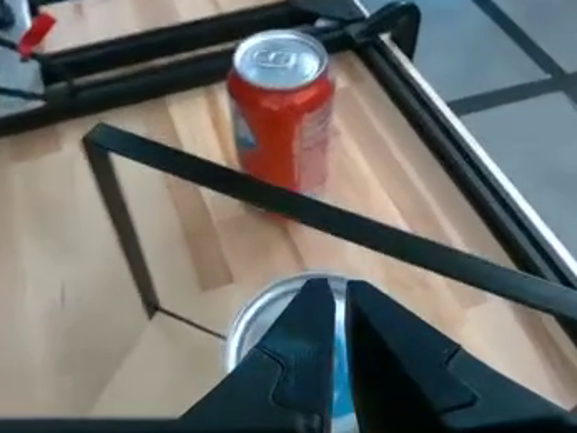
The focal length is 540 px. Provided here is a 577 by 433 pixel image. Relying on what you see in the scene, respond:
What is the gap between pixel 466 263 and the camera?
166mm

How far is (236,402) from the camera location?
0.06 m

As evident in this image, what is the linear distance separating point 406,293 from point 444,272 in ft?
0.67

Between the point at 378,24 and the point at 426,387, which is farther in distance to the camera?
the point at 378,24

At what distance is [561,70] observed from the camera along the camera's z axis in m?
1.84

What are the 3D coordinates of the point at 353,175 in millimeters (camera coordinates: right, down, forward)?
(50, -32, 426)

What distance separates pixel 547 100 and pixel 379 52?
147.2 cm

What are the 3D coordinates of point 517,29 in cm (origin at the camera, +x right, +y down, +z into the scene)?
(85.0, -69.3, 200.2)

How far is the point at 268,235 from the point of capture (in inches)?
15.44

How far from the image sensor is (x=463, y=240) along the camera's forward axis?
1.271ft

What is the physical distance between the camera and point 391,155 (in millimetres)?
440

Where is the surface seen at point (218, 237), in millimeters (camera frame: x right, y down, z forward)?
(-50, 15, 392)

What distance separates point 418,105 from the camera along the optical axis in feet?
1.50

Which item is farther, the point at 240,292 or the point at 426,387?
the point at 240,292

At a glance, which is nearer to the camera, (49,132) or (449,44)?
(49,132)

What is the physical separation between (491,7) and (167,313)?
2.16 meters

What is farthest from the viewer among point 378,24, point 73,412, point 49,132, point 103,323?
point 378,24

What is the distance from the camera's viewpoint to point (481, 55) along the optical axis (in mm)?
1907

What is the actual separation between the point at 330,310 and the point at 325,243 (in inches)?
11.73

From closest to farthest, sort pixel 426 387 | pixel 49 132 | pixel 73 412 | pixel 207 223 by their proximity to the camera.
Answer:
1. pixel 426 387
2. pixel 73 412
3. pixel 207 223
4. pixel 49 132

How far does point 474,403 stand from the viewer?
0.06 meters

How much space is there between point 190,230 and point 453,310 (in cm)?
19.0

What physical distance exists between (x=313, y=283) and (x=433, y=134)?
36.0 cm
